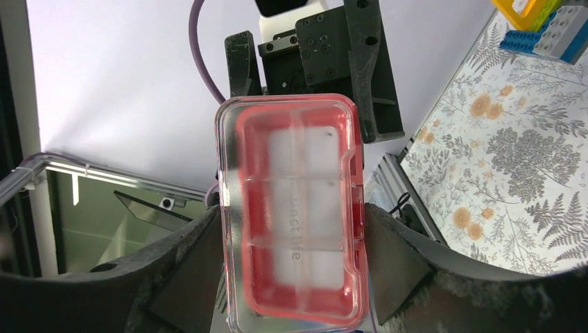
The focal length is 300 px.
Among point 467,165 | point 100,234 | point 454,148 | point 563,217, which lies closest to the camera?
point 563,217

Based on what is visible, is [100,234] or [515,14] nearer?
[515,14]

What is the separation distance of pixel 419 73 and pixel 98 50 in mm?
763

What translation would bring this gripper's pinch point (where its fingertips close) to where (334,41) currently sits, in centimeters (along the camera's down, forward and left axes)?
(-11.1, 6.6, -2.8)

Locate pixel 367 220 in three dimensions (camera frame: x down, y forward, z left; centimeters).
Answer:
(2.1, 12.7, -3.0)

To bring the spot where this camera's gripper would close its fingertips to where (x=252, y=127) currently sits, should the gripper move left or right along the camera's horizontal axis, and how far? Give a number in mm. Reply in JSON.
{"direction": "left", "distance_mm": 18}

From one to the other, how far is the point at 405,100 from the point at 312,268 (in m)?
0.75

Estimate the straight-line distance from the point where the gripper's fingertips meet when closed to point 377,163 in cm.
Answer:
79.1

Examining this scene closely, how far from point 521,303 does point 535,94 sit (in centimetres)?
57.0

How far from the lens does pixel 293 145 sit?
127 millimetres

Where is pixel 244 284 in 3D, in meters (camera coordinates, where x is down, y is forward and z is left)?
(0.048, 0.126, 0.022)

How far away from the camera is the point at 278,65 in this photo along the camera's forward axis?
0.802ft

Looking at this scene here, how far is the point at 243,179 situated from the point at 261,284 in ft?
0.15

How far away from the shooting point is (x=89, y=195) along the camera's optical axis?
2.93m

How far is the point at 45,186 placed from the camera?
258.9 cm

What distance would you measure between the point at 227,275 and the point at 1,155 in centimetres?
282.7

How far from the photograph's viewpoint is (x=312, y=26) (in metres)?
0.22

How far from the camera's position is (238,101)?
0.13 m

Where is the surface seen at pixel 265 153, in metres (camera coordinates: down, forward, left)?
(-0.007, 0.128, 0.013)

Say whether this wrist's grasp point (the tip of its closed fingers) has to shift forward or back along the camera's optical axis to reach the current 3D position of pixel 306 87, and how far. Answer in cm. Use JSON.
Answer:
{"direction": "forward", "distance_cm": 8.8}

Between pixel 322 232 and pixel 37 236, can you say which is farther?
pixel 37 236

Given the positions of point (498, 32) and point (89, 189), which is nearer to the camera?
point (498, 32)

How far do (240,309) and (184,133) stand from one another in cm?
74.9

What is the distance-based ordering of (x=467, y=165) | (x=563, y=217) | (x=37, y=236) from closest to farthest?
(x=563, y=217) → (x=467, y=165) → (x=37, y=236)

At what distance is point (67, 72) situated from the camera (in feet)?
2.29

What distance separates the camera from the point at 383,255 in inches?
4.18

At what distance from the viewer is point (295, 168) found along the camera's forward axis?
127 mm
